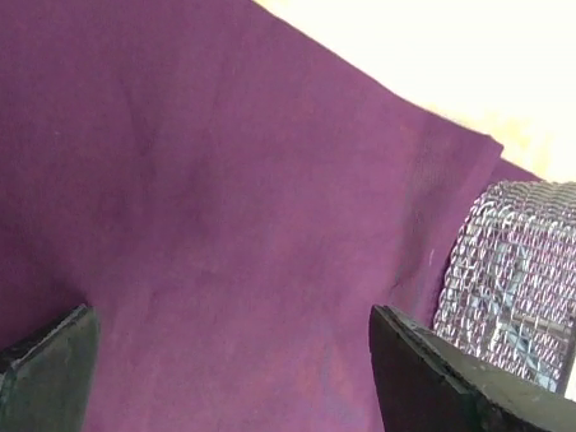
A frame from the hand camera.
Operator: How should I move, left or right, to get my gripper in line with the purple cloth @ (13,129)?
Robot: Left
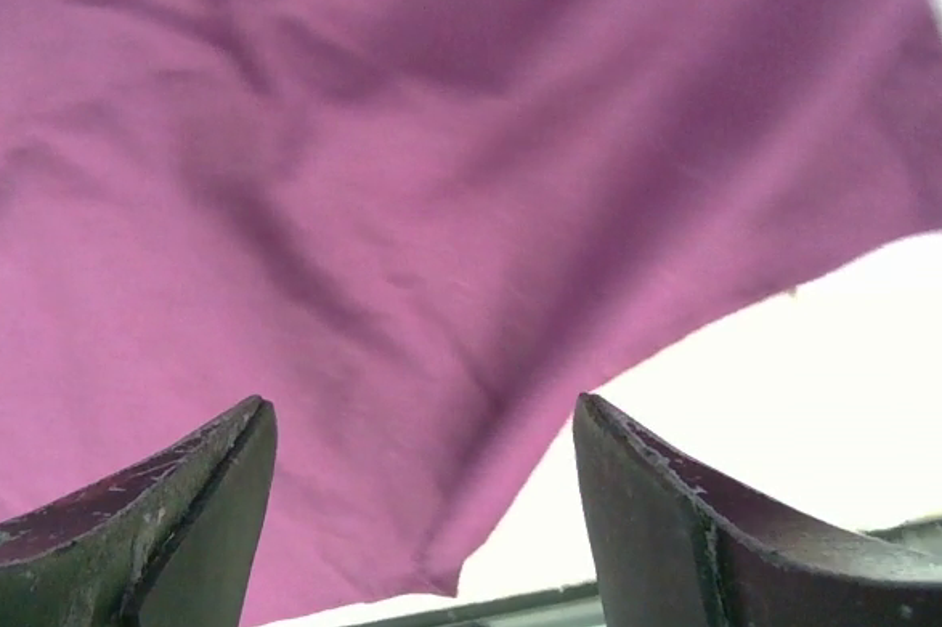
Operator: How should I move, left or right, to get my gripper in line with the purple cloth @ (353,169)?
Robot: Left
